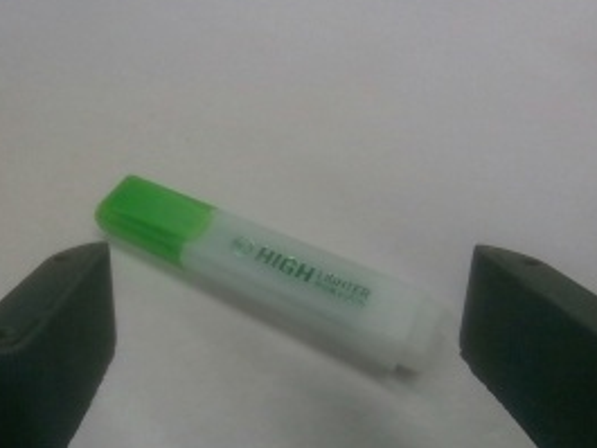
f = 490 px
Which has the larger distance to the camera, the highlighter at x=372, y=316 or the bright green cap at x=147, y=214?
The bright green cap is the farther one.

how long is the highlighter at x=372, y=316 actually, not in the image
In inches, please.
Estimated 4.7in.

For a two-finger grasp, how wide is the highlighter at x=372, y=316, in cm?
Close to 2.3cm.

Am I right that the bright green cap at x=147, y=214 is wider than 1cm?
Yep

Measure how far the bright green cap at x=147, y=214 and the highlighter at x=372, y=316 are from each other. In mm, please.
Around 80mm, point to point.

